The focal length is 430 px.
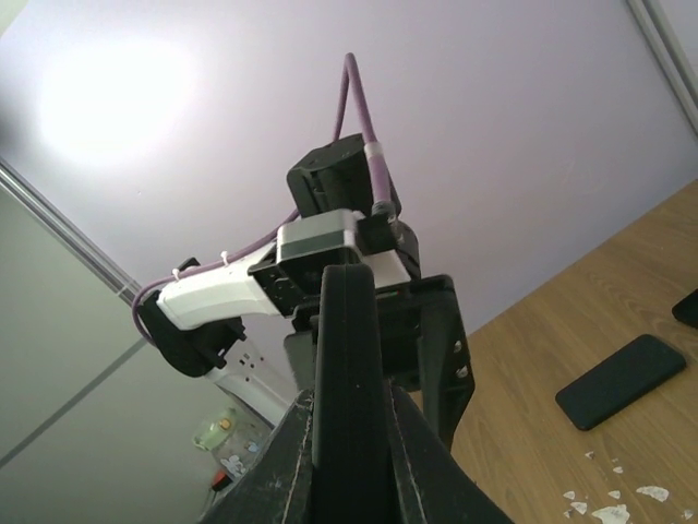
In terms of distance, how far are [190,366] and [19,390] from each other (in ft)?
2.491

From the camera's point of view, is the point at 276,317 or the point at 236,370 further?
the point at 276,317

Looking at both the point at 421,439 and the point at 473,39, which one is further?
the point at 473,39

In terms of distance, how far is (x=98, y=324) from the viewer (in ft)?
3.073

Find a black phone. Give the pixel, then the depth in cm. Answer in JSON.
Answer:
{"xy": [624, 381], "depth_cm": 51.9}

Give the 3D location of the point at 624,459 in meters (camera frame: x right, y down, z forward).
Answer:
(0.297, 0.212, 0.458)

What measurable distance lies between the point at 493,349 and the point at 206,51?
0.708 m

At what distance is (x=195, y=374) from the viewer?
1.755ft

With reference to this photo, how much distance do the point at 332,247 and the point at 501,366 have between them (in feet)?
1.914

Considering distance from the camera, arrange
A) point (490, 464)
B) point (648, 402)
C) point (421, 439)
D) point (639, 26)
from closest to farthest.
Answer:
point (421, 439) < point (648, 402) < point (490, 464) < point (639, 26)

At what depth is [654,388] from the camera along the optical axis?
19.49 inches

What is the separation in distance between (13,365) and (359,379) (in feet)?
3.927

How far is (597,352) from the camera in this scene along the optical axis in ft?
1.937

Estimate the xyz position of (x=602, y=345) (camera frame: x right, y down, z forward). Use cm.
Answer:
(35.3, 11.5, 59.3)

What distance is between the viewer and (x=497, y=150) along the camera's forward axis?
0.769 meters

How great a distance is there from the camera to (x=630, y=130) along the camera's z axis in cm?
75.6

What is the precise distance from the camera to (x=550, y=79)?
2.383 ft

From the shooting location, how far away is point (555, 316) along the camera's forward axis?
2.311 ft
